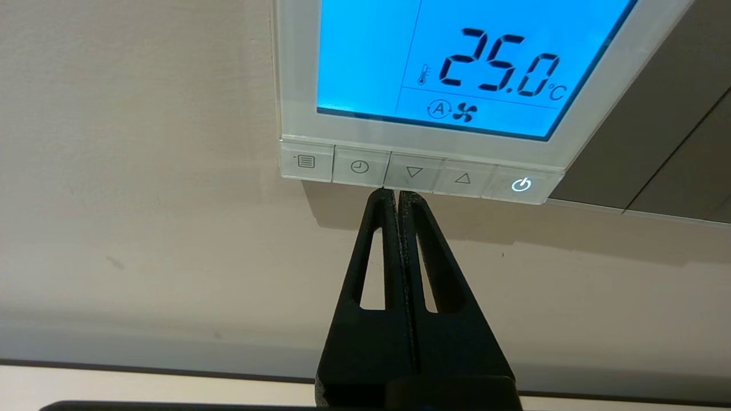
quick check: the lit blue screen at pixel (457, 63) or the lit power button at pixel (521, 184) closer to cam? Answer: The lit blue screen
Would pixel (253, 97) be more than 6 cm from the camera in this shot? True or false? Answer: True
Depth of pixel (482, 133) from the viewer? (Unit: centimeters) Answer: 10 cm
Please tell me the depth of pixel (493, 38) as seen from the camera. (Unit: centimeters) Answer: 9 cm
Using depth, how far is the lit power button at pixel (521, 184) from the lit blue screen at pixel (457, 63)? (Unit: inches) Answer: 2 in
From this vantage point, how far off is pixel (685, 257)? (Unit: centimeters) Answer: 17 cm
